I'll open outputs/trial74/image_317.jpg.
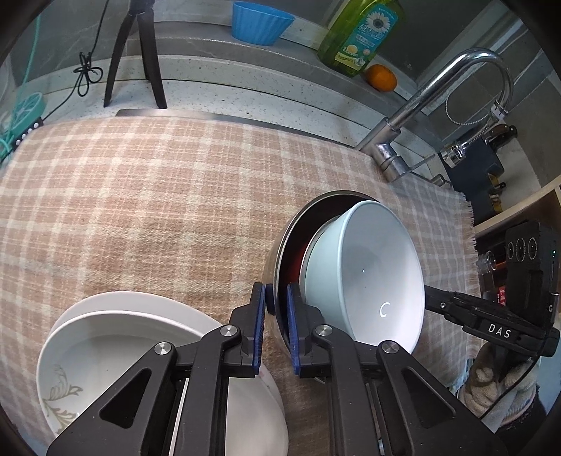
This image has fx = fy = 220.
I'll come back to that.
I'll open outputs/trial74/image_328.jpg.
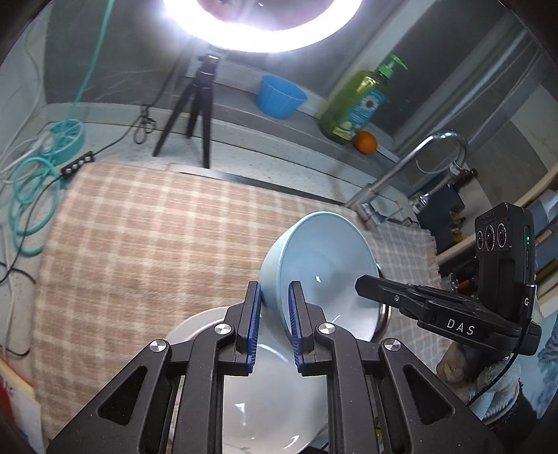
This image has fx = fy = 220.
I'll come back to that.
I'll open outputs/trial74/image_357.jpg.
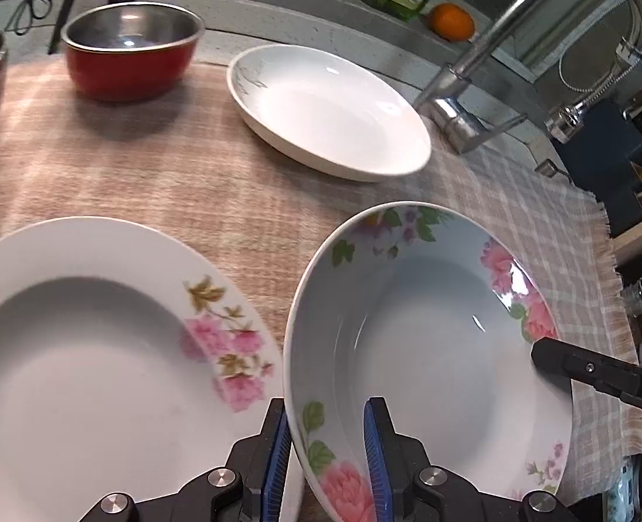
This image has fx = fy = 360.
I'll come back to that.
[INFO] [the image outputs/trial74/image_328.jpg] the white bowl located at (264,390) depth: 8.0 in
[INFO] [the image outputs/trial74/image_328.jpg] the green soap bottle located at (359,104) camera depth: 15.7 in
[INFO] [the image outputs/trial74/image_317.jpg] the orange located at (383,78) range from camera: 12.9 in
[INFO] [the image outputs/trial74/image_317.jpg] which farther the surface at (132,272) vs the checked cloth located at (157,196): the checked cloth located at (157,196)
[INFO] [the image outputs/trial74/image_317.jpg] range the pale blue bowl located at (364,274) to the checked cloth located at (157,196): 7.3 in
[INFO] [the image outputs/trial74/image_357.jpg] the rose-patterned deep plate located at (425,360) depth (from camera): 6.5 in
